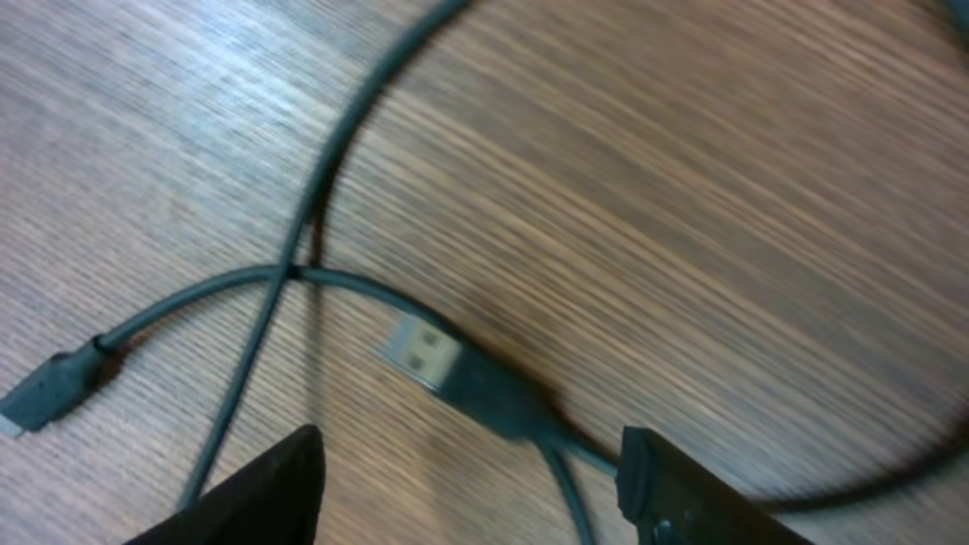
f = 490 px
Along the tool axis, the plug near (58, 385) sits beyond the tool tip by 3.4 centimeters.
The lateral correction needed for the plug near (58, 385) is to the left.
